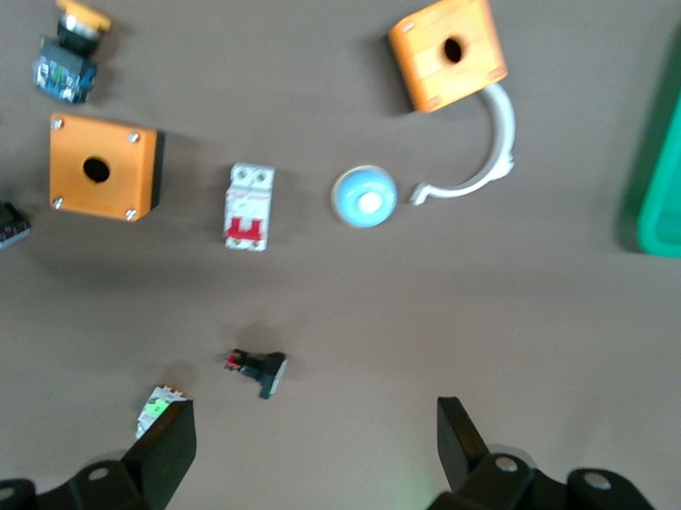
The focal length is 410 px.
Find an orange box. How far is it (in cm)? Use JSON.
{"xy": [104, 164], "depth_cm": 35.1}
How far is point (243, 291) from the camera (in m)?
0.455
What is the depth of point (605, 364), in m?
0.539
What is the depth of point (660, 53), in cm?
42.3
